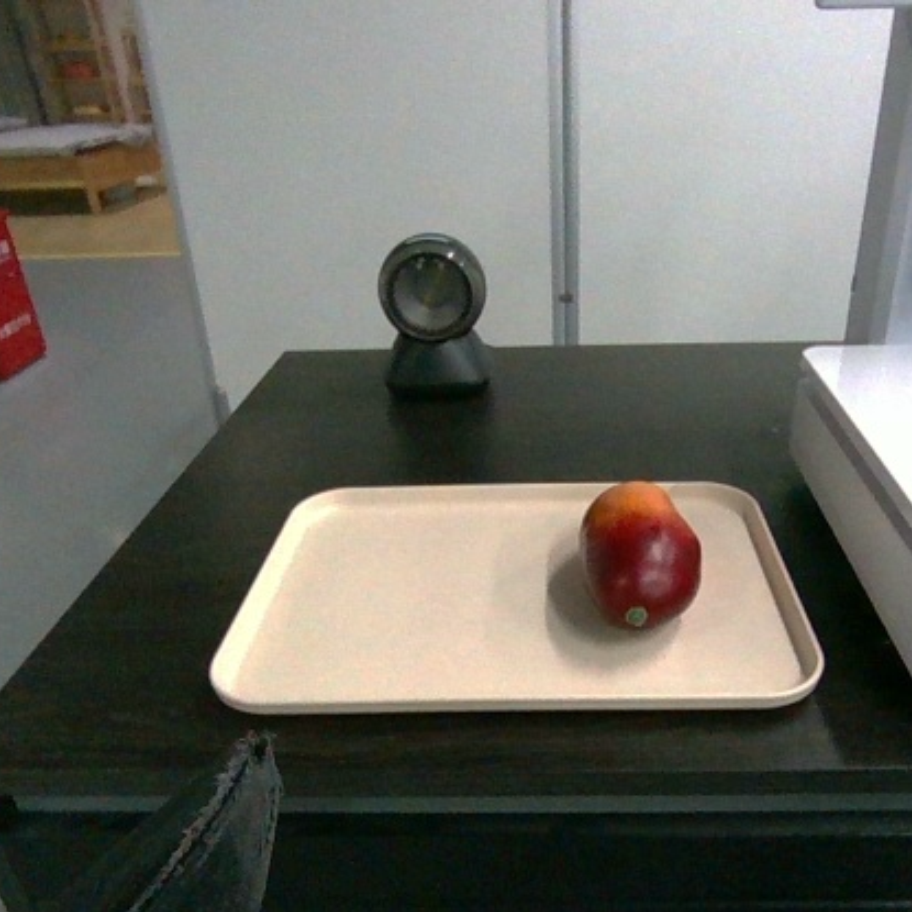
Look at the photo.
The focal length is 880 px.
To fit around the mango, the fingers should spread 6.1 centimeters.
